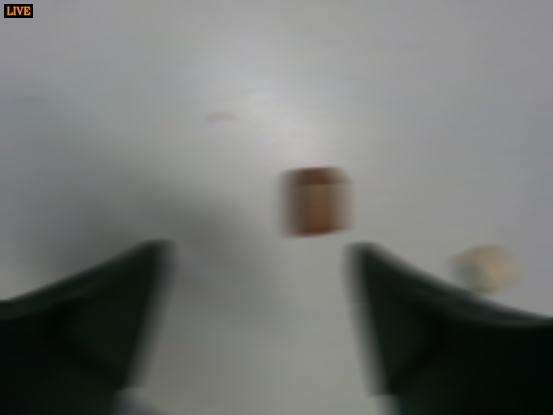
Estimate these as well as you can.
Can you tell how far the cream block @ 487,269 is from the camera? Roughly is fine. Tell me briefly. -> 28 centimeters from the camera.
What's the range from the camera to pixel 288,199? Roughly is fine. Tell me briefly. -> 26 centimeters or so.
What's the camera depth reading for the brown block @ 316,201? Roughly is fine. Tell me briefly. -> Estimated at 24 centimeters.
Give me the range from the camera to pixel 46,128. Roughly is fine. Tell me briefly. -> I'd say 22 centimeters.
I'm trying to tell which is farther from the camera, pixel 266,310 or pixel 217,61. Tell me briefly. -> The farther one is pixel 266,310.
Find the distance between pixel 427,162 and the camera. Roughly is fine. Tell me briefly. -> Around 27 centimeters.
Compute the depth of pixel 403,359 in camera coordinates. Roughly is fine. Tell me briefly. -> I'd estimate 9 centimeters.
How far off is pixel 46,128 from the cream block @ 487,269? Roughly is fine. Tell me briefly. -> Best guess: 35 centimeters.
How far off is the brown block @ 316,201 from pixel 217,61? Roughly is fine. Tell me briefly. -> They're about 12 centimeters apart.
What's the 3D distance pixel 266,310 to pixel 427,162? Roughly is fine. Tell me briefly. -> Approximately 18 centimeters.
